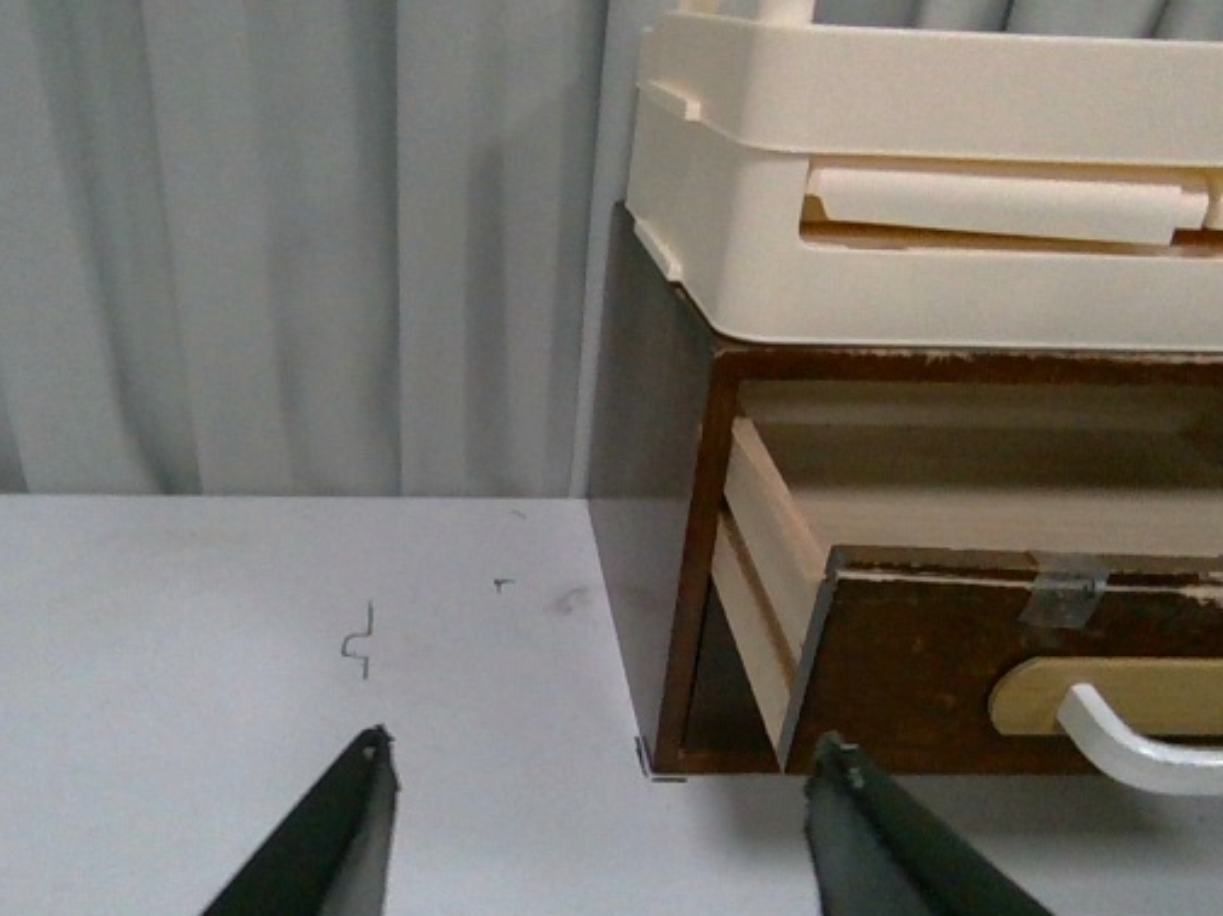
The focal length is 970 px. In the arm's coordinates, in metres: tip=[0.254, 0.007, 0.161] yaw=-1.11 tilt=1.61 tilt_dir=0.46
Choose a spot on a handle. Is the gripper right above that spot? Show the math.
Handle: at (1137, 762)
Spot straight below the gripper: below the picture
Offset right in the picture ≈ 0.166 m
Offset up in the picture ≈ 0.115 m
Picture right, in the arm's axes = (cos(yaw), sin(yaw)) = (cos(-1.11), sin(-1.11)) = (0.445, -0.896)
Picture up, in the arm's axes = (-sin(yaw), cos(yaw)) = (0.896, 0.445)
Move = offset right * picture right + offset up * picture up = 0.166 * (0.445, -0.896) + 0.115 * (0.896, 0.445) = (0.177, -0.098) m
Target = tip + move = (0.254, 0.007) + (0.177, -0.098) = (0.431, -0.091) m
Distance to move = sqrt(0.177^2 + (-0.098)^2) = 0.202 m
Lined up (within 0.02 m)? 0.202 >= 0.02, so no
